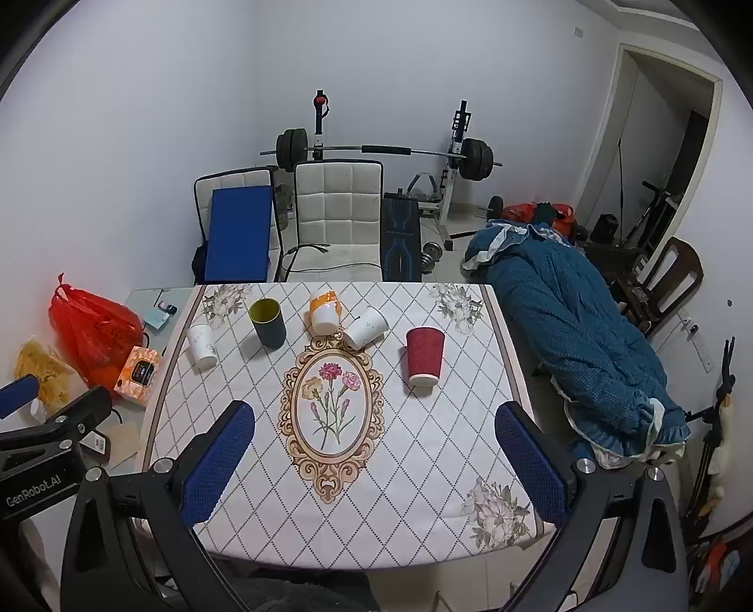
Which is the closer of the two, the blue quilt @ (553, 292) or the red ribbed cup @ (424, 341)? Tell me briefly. The red ribbed cup is closest.
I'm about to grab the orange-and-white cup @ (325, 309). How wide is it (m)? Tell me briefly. My estimate is 0.074 meters.
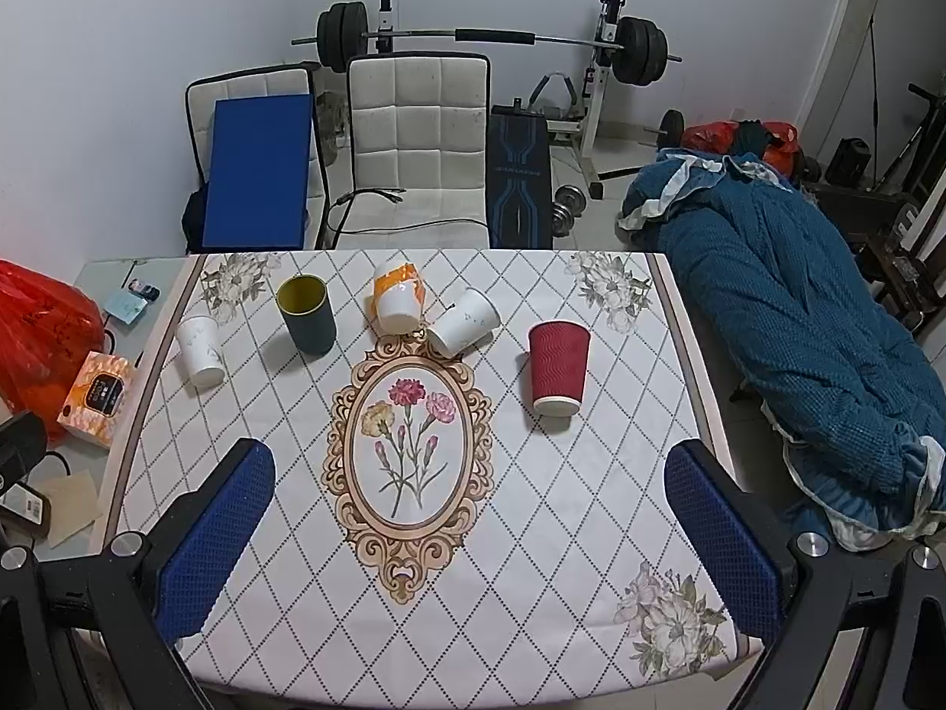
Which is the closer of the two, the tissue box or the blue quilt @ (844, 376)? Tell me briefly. The tissue box is closest.
